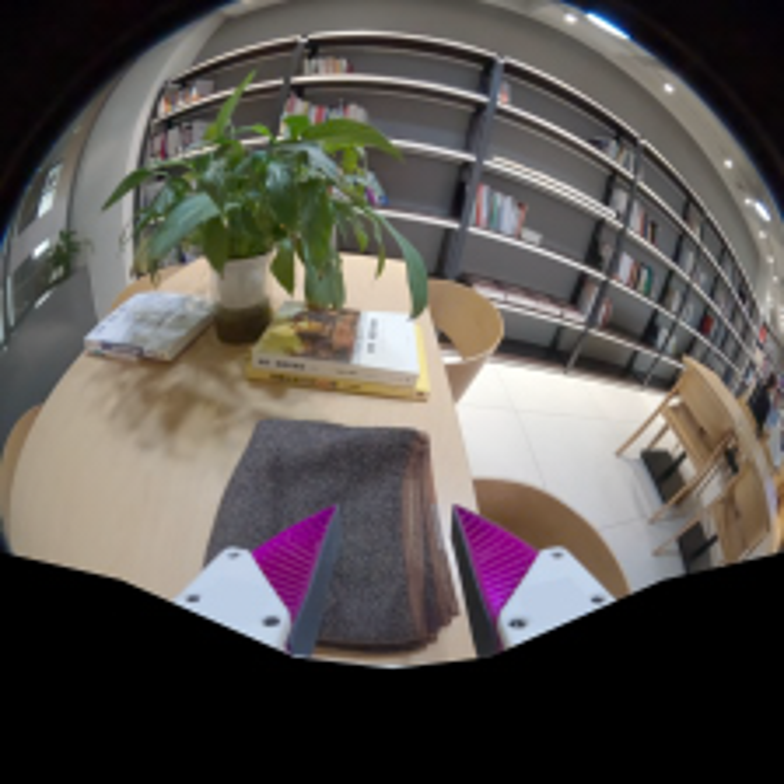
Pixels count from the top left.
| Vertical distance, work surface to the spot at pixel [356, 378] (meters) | 0.02 |
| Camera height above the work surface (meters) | 0.25 |
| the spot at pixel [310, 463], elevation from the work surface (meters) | 0.05 |
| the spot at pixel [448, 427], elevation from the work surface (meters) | 0.00 |
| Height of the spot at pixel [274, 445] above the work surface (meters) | 0.05 |
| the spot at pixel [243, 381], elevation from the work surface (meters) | 0.00 |
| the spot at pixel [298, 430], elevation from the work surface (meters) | 0.06 |
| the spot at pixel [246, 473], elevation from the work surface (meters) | 0.05 |
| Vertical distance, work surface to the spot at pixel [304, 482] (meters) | 0.05 |
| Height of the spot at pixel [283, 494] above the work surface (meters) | 0.05 |
